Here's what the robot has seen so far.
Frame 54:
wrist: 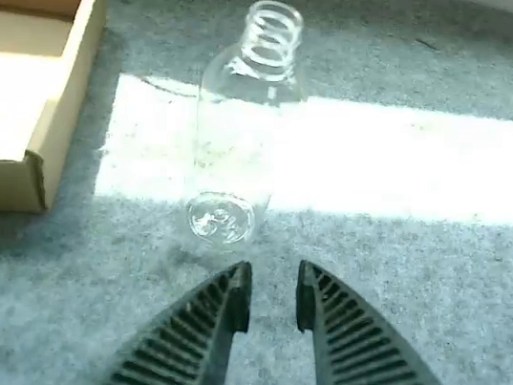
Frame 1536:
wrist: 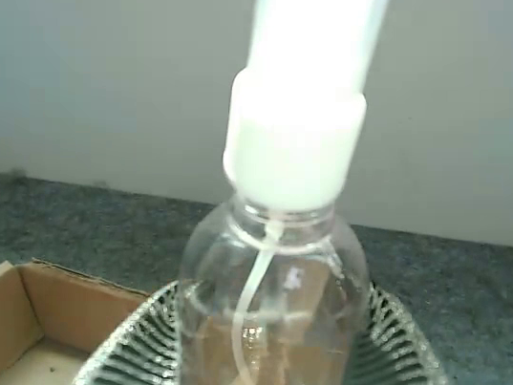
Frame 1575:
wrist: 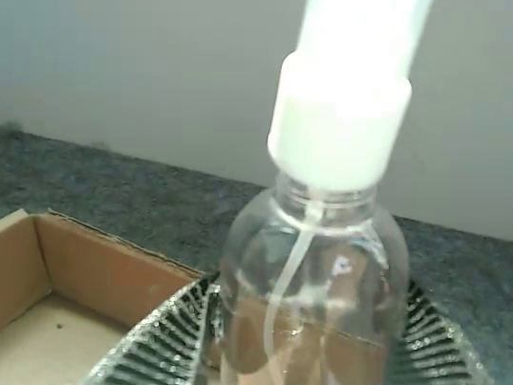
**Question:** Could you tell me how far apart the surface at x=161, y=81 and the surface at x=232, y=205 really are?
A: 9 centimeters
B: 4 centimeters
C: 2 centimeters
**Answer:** A: 9 centimeters

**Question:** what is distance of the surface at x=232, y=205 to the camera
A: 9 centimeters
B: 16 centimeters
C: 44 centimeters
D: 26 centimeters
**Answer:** D: 26 centimeters

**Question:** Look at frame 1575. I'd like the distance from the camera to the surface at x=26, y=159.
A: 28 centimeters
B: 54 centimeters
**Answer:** A: 28 centimeters

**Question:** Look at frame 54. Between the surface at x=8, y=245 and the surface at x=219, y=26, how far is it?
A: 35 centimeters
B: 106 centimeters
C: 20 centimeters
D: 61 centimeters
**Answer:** C: 20 centimeters

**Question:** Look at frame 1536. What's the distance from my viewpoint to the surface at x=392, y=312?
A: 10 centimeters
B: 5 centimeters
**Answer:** A: 10 centimeters

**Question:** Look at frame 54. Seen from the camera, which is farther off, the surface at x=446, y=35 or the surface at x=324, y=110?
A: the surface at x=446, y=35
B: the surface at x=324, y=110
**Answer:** A: the surface at x=446, y=35

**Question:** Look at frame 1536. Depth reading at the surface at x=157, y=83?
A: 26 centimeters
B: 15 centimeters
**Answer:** A: 26 centimeters

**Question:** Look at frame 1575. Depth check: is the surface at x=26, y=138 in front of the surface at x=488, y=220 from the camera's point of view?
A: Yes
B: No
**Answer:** B: No

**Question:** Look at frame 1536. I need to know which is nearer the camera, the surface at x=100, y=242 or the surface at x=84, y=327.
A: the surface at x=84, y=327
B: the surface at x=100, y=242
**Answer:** A: the surface at x=84, y=327

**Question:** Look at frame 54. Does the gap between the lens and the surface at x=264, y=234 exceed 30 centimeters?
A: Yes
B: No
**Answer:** B: No

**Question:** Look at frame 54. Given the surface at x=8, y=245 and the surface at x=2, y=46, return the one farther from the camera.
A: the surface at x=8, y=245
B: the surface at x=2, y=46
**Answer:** B: the surface at x=2, y=46

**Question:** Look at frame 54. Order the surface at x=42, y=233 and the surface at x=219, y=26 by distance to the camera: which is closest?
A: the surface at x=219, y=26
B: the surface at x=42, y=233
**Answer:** B: the surface at x=42, y=233

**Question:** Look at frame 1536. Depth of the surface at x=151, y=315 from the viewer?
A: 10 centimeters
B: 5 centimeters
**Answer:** A: 10 centimeters

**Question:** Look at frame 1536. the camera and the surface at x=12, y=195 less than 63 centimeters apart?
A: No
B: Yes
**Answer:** B: Yes

